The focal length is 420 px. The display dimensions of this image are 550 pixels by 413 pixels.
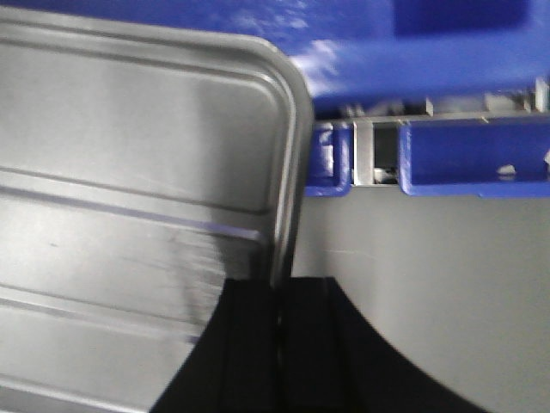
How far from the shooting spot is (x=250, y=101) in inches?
4.74

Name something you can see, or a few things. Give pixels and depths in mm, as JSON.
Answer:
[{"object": "tray", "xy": [130, 172], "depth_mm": 130}]

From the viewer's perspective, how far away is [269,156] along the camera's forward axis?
0.122 metres

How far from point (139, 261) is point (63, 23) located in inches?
2.86

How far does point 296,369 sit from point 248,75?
0.077 metres

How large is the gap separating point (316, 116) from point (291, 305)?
0.068 meters

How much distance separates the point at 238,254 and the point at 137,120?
1.96 inches

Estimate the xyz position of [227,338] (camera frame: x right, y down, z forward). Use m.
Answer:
(-0.009, 0.029, 0.085)

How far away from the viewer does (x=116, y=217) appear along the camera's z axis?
13.2 centimetres

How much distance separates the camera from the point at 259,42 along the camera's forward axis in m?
0.107

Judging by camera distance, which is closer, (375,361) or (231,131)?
(375,361)

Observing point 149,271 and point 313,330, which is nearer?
point 313,330

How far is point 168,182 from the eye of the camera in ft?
0.422

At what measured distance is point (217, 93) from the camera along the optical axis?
122 mm

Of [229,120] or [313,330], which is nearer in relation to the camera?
[313,330]

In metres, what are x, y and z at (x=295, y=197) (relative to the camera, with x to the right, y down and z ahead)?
(0.006, 0.001, 0.118)

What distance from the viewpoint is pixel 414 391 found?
65mm

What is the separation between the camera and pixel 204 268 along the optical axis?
0.132m
